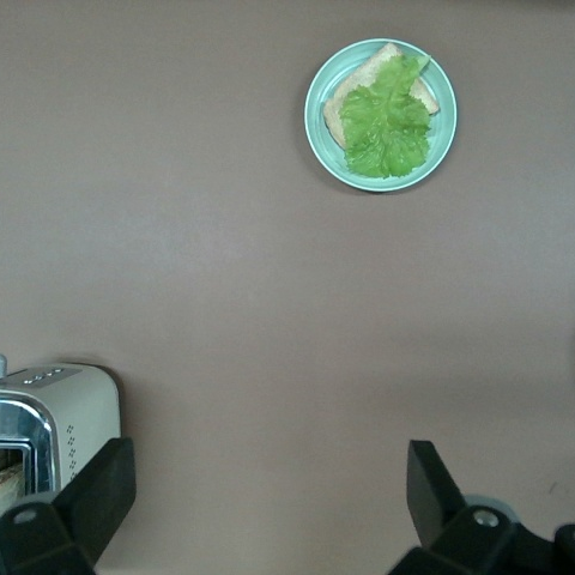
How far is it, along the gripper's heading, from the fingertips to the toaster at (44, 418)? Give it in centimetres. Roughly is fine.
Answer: 30
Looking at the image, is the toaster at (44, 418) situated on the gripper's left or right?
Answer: left
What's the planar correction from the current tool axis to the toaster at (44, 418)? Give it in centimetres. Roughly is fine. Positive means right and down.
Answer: -25, 9
